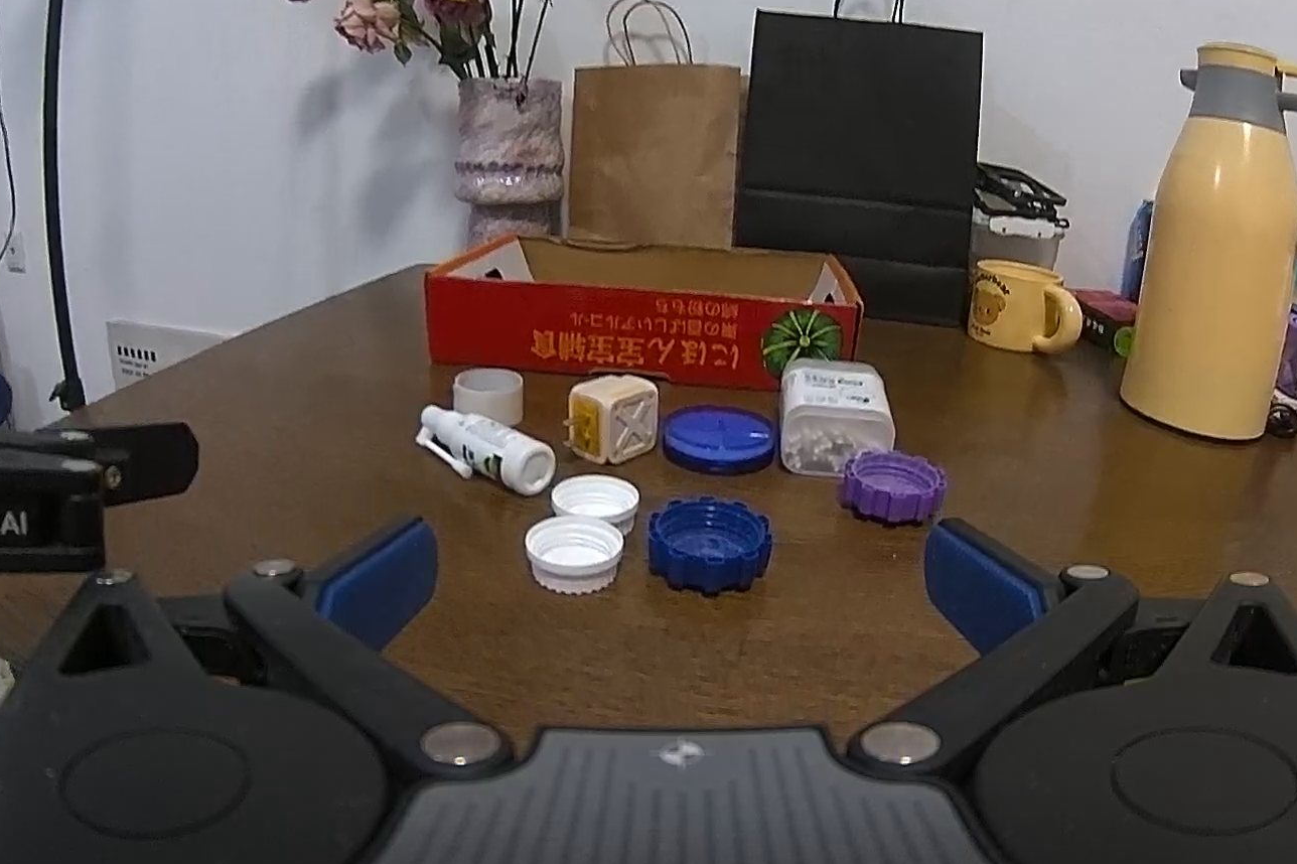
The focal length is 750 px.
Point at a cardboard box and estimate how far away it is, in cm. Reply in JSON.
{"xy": [517, 303], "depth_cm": 54.8}
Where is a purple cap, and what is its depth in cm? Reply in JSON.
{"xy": [885, 484], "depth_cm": 36.6}
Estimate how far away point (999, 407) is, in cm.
54.2
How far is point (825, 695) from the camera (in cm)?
24.5
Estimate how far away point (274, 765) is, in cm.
4.7
